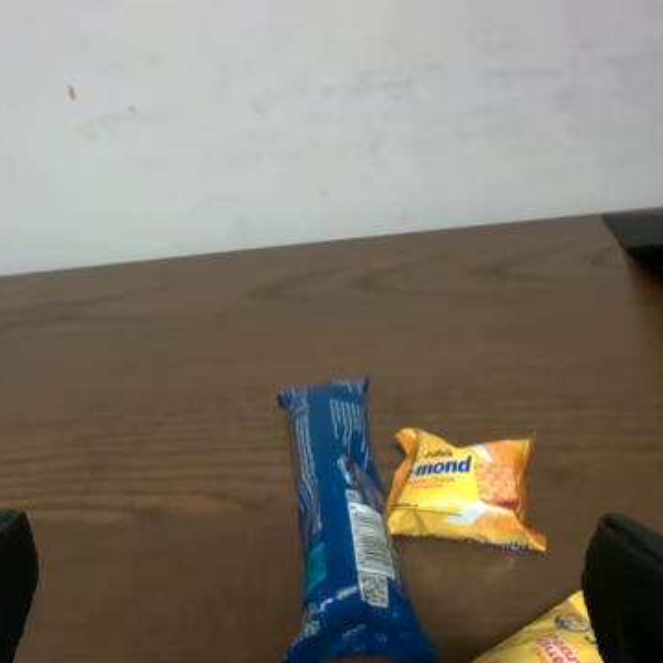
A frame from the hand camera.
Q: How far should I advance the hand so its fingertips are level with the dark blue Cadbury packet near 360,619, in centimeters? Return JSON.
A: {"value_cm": 8.2}
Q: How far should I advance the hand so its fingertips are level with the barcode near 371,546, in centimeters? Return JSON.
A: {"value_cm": 10.8}
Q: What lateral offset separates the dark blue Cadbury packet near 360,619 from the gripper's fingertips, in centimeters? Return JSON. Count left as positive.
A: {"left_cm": -2.1}
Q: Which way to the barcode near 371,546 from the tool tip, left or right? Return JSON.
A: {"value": "right"}
